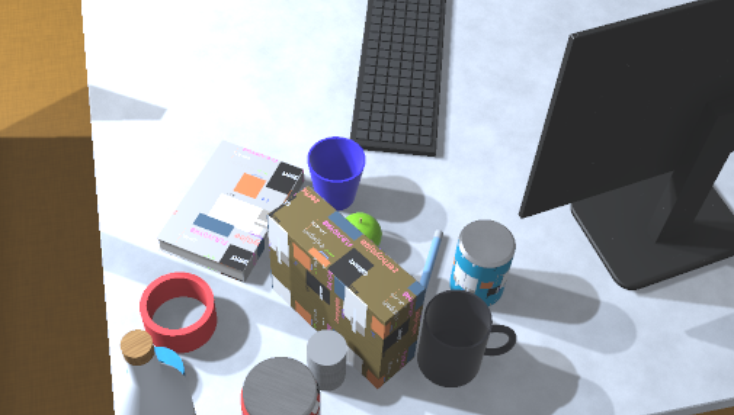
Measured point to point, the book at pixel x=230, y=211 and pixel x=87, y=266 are 2.6 ft apart.
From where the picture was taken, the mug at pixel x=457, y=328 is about 4.2 ft away.
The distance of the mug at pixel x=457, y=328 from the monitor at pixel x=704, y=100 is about 1.4 ft.
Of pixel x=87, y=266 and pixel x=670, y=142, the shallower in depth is pixel x=670, y=142.
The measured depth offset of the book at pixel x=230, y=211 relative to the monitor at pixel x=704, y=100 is 0.6 ft.
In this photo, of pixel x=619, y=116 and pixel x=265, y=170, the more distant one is pixel x=265, y=170.
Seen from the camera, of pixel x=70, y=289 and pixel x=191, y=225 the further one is pixel x=70, y=289.
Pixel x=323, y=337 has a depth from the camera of 4.0 ft.
